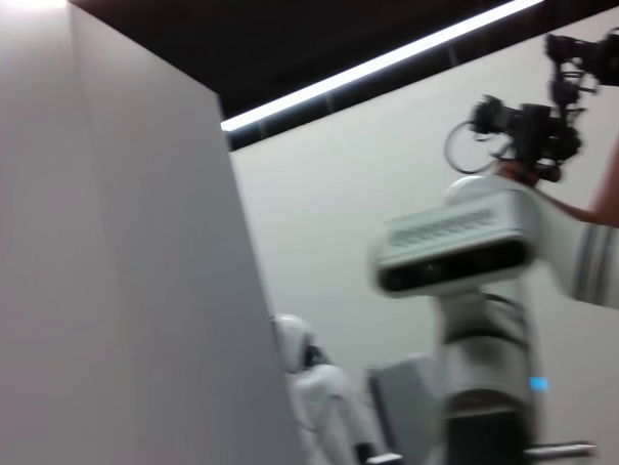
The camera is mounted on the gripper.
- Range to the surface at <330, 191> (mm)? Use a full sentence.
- The depth of the surface at <330, 191> is 2927mm.
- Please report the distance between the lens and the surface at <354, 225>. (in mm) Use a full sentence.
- The estimated depth of the surface at <354, 225> from the camera is 2831mm.
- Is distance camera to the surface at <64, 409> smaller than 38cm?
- no
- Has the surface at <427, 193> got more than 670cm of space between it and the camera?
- no
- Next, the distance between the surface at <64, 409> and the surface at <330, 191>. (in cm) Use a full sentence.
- The Euclidean distance from the surface at <64, 409> to the surface at <330, 191> measures 230.1cm.
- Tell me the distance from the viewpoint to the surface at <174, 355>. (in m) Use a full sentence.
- The distance from the camera to the surface at <174, 355> is 0.926m.
